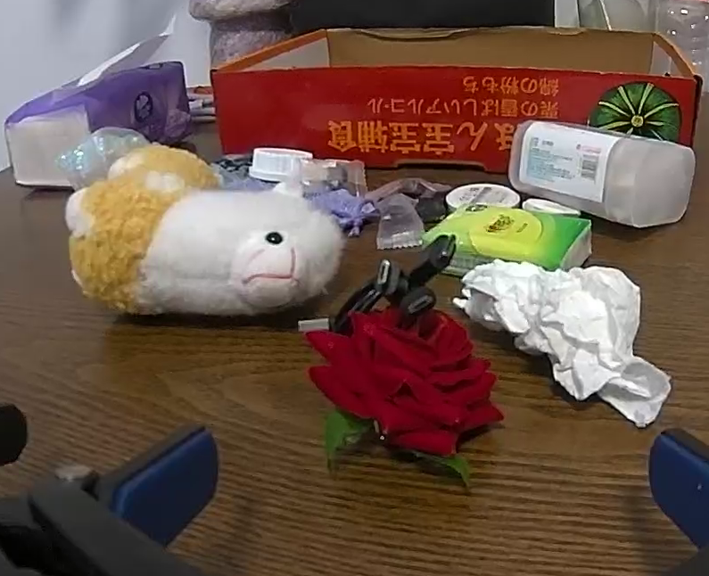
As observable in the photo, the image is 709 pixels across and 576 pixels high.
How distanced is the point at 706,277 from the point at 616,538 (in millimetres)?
166

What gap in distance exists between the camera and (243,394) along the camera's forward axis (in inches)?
9.33

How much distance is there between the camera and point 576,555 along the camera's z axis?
158mm

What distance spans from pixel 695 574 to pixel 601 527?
11.3cm

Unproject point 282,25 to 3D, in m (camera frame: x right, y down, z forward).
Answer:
(-0.086, -0.291, 0.697)

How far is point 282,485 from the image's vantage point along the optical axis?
195 millimetres

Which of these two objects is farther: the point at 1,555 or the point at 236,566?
the point at 236,566

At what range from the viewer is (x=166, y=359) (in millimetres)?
262

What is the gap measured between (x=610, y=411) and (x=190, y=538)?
139 mm

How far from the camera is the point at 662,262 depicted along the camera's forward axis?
0.959ft

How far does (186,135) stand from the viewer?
567 mm

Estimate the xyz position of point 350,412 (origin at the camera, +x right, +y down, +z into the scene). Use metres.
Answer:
(-0.002, 0.036, 0.191)

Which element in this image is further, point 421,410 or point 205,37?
point 205,37

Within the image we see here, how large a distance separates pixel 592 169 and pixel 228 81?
0.854 feet

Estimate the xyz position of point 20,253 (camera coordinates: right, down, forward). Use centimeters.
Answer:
(-21.3, -2.0, 38.1)

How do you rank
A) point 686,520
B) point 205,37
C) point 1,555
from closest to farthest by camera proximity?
point 1,555
point 686,520
point 205,37

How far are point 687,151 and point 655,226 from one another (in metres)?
0.044

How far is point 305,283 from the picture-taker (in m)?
0.258

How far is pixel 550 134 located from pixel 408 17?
1.122ft

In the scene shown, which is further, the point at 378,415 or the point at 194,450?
the point at 378,415

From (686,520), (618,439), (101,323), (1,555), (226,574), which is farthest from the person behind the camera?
(101,323)

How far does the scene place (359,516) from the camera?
181mm

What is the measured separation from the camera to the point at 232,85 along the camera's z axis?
442mm
